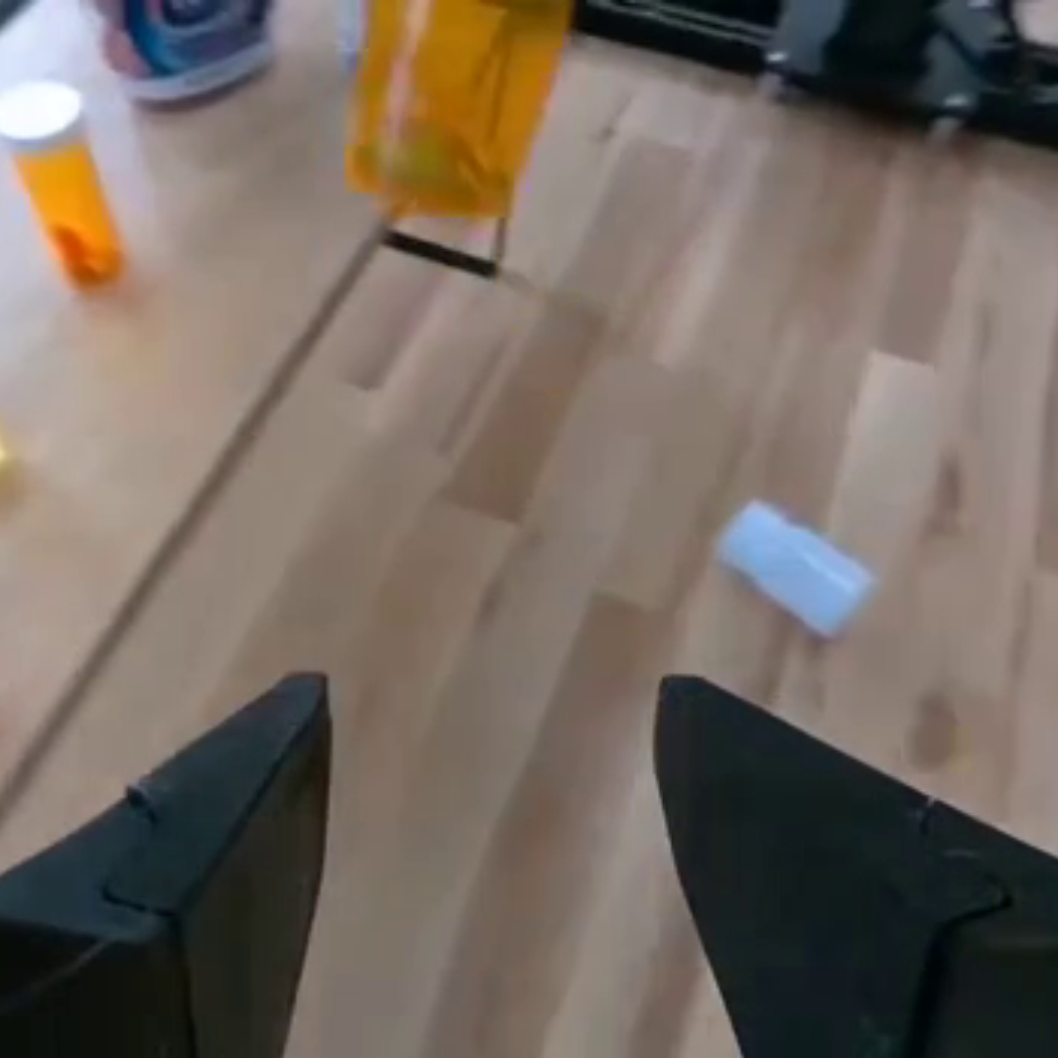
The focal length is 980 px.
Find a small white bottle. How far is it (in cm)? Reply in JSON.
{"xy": [802, 572], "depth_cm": 41.4}
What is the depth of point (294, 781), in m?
0.09
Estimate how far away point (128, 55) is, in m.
0.36
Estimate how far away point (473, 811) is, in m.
0.39
